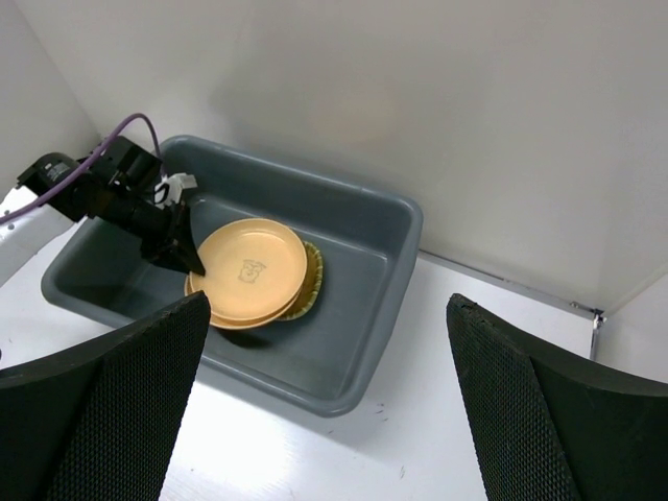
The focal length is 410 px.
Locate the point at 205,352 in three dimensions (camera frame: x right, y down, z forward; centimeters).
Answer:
(-18.7, 14.2, 55.3)

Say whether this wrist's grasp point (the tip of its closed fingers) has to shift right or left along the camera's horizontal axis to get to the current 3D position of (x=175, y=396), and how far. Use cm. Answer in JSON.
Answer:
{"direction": "left", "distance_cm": 4.3}

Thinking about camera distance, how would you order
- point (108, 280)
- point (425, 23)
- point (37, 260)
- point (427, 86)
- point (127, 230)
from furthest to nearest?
point (37, 260) → point (108, 280) → point (127, 230) → point (427, 86) → point (425, 23)

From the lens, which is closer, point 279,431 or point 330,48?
point 330,48

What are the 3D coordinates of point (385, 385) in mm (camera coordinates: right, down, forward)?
(69, 224, 664)

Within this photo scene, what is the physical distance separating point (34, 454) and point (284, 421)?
2.024 ft

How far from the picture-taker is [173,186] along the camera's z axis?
0.69 m

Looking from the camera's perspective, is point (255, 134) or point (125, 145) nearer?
point (125, 145)

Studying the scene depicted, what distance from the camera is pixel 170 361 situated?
0.377 ft

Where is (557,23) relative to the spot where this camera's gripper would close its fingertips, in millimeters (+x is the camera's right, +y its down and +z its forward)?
(231, -254, 275)

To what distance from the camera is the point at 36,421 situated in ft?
0.22

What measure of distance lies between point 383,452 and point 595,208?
1.543 ft

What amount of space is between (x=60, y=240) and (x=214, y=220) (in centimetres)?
31.4

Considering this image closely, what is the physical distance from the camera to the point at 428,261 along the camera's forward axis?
79.4 centimetres

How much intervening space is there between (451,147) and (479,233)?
0.18 m

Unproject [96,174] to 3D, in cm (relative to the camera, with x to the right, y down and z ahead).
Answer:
(-32.8, -9.7, 54.0)

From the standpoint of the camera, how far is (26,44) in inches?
31.26

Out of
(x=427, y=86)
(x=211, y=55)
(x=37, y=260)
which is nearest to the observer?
(x=427, y=86)

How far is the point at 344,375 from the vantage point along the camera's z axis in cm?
66.3

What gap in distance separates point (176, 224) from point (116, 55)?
14.73 inches

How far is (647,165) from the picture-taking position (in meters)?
0.50

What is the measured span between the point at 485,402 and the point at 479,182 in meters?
0.57

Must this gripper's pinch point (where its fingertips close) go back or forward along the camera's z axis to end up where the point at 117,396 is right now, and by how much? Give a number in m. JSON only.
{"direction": "back", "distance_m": 0.061}

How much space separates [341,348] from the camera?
2.259 ft

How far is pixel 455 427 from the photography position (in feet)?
2.06

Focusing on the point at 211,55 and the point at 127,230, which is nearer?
the point at 127,230

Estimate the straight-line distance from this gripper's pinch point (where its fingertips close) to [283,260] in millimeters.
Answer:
597
